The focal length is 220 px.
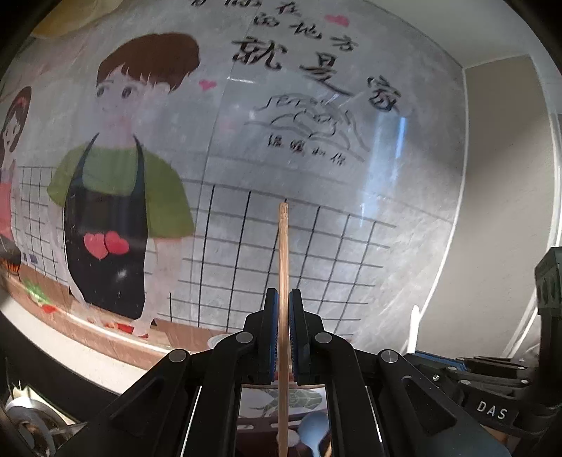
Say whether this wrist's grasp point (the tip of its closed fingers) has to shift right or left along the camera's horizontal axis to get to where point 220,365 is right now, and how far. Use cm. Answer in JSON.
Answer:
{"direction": "left", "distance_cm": 2.0}

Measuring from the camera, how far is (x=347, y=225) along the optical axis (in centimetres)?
25.9

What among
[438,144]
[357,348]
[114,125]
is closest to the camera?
[114,125]

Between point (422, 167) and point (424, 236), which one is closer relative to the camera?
point (422, 167)

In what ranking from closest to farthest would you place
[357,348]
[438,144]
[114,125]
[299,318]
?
[299,318]
[114,125]
[438,144]
[357,348]

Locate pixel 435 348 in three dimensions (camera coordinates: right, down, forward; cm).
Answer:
(27.3, 19.8, 27.4)

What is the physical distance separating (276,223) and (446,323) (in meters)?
0.333

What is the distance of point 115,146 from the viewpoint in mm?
187

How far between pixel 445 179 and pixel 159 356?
1.756 ft

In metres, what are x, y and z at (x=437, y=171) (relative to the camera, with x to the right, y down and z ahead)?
(0.241, -0.102, 0.261)

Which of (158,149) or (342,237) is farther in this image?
(342,237)

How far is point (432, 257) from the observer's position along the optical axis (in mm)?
301

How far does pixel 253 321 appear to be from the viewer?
8.6 cm

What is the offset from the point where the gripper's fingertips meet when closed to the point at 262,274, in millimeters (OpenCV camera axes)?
(-23, 10, 128)

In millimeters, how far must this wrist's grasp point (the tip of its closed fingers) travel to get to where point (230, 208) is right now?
134

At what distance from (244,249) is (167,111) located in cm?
18.8

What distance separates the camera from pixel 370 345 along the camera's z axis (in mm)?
328

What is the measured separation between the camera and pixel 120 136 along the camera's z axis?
7.30 inches

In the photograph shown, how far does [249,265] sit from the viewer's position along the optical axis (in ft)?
0.831

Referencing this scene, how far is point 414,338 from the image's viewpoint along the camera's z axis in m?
0.143

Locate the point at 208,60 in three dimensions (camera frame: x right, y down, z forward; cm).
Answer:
(-8.6, -20.7, 17.9)

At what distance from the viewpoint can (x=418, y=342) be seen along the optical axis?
0.321 metres

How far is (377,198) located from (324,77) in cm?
16.8

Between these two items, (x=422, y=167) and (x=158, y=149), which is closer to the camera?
(x=158, y=149)

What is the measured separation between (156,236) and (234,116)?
165 millimetres

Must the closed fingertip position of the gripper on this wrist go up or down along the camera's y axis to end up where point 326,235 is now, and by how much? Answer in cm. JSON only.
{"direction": "up", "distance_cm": 3.7}

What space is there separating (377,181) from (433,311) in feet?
0.874
